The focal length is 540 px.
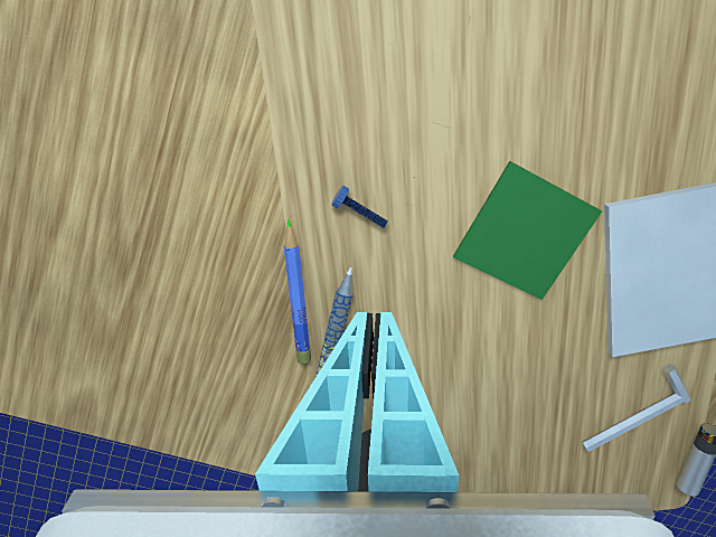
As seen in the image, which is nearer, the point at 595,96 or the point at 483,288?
the point at 595,96

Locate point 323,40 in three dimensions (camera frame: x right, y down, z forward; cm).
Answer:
(-1.6, -10.7, 25.3)

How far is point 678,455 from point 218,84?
369 mm

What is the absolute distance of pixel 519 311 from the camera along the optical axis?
0.308 metres

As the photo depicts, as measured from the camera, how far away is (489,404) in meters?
0.334

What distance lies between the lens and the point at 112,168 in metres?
0.279

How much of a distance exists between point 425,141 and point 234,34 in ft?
0.339

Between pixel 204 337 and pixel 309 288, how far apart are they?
69 millimetres

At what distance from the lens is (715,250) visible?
28.6 centimetres

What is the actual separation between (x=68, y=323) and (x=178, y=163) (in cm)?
11.6

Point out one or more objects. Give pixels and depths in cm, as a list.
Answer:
- battery (700, 459): 33.6 cm
- tile (526, 231): 28.7 cm
- hex key (644, 413): 33.1 cm
- bolt (357, 207): 27.6 cm
- pen (337, 318): 29.9 cm
- pencil (297, 297): 29.7 cm

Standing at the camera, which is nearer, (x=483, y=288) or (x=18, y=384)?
(x=483, y=288)

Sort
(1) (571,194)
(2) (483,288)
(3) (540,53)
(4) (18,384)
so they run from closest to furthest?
(3) (540,53)
(1) (571,194)
(2) (483,288)
(4) (18,384)

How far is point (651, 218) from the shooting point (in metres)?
0.279

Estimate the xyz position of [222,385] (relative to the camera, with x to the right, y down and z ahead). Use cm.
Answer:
(-8.1, 7.0, 33.0)

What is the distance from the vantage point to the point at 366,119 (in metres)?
0.267

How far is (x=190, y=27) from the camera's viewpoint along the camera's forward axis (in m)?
0.253

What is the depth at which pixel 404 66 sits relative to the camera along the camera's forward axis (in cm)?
25.7
